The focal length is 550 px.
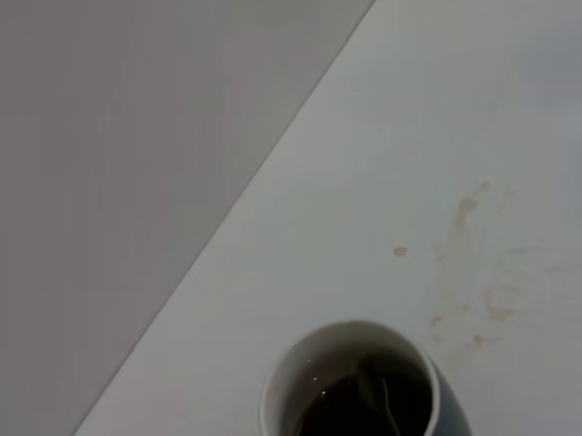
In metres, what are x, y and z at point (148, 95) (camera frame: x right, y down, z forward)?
(-0.097, -0.089, 0.395)

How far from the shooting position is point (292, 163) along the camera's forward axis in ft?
1.68

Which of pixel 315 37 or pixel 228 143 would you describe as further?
pixel 315 37

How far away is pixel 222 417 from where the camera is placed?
360 millimetres

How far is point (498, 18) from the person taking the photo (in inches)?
21.68

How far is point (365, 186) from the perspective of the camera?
45.4 cm

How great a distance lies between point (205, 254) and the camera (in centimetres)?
47.0

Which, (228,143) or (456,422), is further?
(228,143)

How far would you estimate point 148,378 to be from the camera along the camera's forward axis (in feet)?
1.32

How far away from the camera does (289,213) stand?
1.526 feet

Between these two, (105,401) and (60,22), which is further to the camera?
(105,401)

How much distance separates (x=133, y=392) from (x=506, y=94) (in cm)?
37.9

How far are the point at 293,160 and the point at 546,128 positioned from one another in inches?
8.31

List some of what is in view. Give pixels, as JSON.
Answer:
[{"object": "dark liquid", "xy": [359, 408]}, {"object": "metal bowl", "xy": [371, 385]}]

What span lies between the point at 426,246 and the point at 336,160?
135mm

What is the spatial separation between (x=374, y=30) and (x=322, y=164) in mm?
216

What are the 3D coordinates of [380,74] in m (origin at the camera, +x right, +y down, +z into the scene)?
(0.096, -0.147, 0.557)

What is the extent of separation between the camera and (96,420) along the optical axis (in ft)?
1.29
